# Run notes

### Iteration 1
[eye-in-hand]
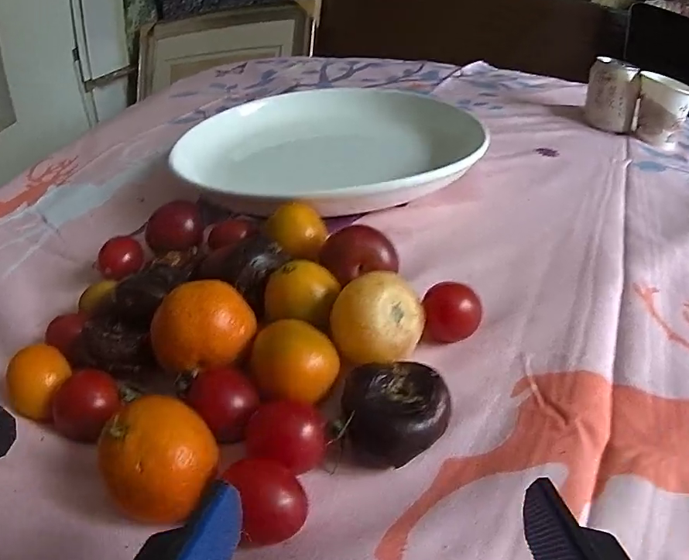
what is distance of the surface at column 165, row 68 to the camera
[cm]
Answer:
145.4 cm
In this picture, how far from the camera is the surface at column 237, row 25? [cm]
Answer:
134.0 cm
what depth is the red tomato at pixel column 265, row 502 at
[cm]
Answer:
13.7 cm

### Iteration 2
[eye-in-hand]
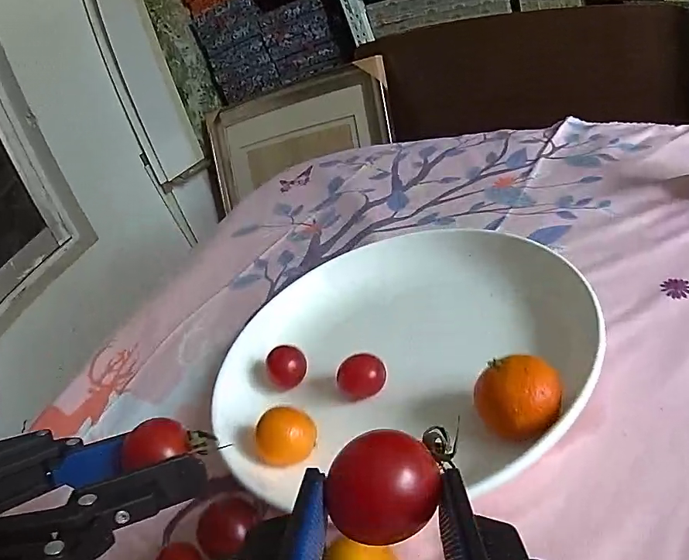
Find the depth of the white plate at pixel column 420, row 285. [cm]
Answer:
38.1 cm
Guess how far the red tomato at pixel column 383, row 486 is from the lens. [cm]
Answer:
10.9 cm
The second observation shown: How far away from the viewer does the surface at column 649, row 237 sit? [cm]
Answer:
35.0 cm
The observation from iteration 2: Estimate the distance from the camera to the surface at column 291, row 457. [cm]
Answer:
26.1 cm
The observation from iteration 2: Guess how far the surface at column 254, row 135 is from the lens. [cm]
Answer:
149.4 cm
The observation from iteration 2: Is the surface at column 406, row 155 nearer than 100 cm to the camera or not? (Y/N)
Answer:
Y
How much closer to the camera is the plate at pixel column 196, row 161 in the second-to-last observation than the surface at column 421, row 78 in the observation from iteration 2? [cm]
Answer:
83.3 cm
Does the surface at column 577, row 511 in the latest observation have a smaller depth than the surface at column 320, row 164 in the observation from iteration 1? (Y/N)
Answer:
Y
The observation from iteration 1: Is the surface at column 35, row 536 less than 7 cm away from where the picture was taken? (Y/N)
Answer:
N
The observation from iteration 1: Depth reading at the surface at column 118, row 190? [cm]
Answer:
40.1 cm
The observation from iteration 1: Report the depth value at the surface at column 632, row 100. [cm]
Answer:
47.8 cm
